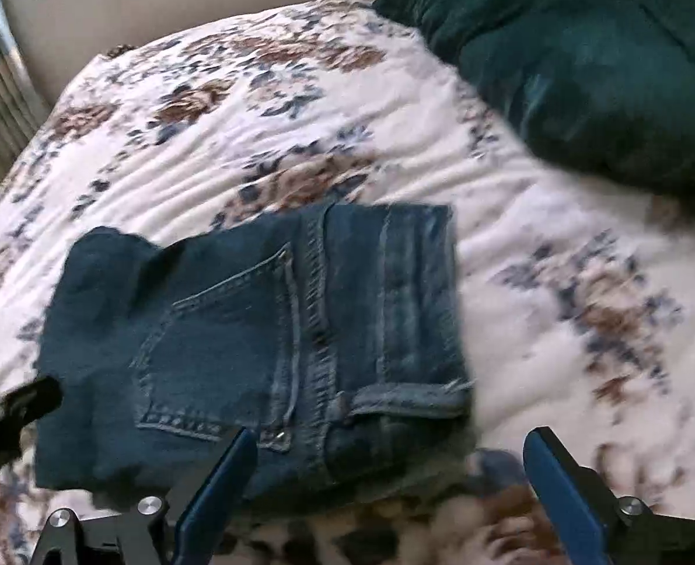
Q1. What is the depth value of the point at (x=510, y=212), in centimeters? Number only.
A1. 28.6

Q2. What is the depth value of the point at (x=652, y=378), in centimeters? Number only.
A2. 19.8

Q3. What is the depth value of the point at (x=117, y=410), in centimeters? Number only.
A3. 16.7

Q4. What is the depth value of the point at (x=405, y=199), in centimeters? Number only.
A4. 29.2

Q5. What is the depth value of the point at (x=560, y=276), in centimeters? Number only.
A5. 25.1

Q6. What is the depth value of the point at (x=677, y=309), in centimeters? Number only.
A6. 22.8

